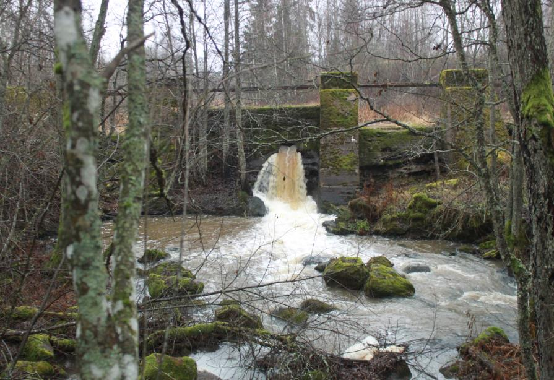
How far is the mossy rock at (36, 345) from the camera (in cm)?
475.0
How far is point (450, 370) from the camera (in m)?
4.980
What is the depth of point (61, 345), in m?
5.039
